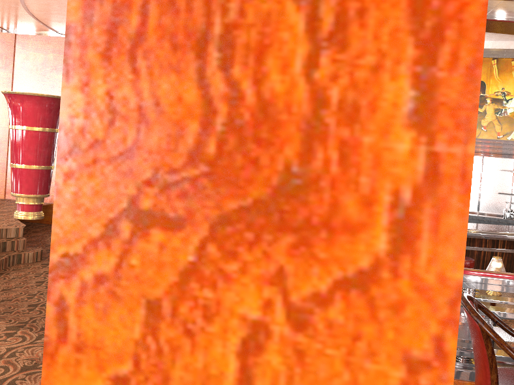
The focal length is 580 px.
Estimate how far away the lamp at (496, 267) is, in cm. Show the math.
Opposite edges: (495, 255), (495, 296)
Physical size ≈ 27.1 cm
Size in pixels = 296 − 255 = 41 px
Depth = focal length × physical size ÷ size in pixels = 580 × 27.1 ÷ 41 = 383.4 cm
